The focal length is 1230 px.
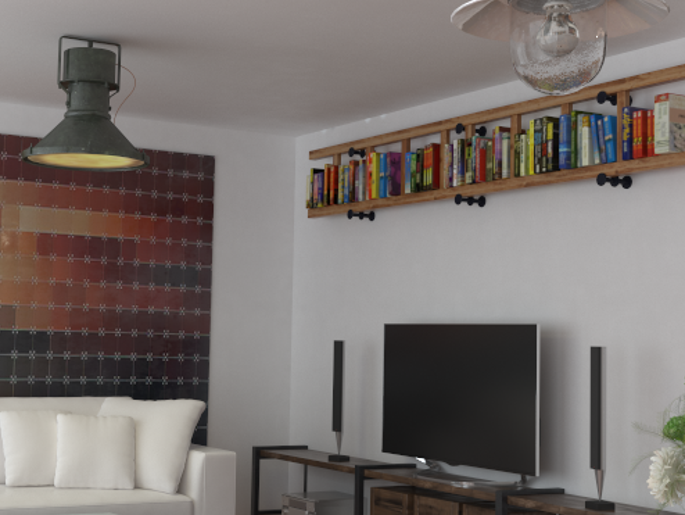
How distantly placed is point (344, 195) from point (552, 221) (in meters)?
1.60

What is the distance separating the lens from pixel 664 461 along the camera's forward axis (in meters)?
1.79

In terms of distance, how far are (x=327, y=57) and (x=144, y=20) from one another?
1.02 metres

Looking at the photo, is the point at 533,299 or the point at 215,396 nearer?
the point at 533,299

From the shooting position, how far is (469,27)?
230cm

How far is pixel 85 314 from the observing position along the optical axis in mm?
7246

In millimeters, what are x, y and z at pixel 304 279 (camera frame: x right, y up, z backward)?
(-249, -143, -7940)

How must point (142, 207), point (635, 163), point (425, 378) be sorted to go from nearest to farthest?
point (635, 163) → point (425, 378) → point (142, 207)

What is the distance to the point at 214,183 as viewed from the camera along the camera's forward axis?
776 cm

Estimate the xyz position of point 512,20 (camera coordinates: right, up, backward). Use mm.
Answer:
(296, 416, -2187)

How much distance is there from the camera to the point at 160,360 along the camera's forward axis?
24.6 feet

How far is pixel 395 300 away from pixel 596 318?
158 cm

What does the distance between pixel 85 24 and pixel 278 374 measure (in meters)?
3.32

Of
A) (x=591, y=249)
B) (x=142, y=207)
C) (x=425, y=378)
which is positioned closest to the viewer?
(x=591, y=249)

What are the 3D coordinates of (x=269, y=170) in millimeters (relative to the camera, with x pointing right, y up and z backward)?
(-476, 570, -8005)

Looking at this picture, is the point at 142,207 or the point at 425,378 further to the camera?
the point at 142,207

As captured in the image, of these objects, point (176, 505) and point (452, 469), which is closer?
point (176, 505)

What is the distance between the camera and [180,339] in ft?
24.9

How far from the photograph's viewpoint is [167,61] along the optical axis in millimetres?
5949

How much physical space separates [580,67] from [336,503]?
5.27m

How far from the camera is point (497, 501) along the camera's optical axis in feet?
18.7

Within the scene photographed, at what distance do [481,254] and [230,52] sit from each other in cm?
173

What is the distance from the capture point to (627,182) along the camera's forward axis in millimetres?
5638
